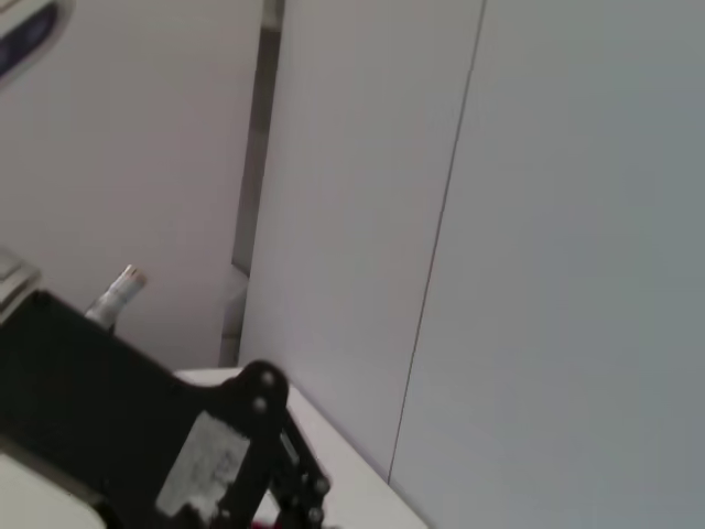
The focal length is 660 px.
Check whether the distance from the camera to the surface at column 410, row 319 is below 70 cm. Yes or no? yes
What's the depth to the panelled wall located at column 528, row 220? 46.1 cm
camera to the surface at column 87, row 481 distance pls 17.2 cm
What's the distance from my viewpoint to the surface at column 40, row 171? 75.8 cm
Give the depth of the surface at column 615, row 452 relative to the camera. 39.8 cm
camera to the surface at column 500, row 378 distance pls 48.2 cm
